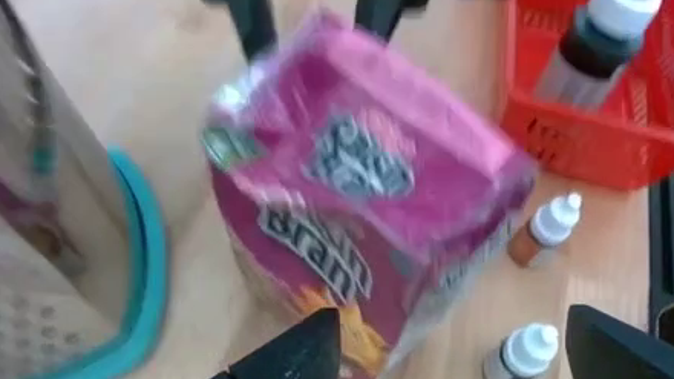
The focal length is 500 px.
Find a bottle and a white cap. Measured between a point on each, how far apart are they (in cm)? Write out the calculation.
Bottle: at (601, 45), depth ≈ 21.9 cm
White cap: at (556, 217), depth ≈ 21.4 cm
Gap in the image plane ≈ 8.0 cm
Depth gap = 21.9 − 21.4 = 0.5 cm
Straight-line distance = √(gap in the image plane² + depth gap²) = √(8.0² + 0.5²) = 8.0 cm
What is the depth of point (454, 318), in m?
0.225
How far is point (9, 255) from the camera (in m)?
0.132
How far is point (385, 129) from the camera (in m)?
0.115
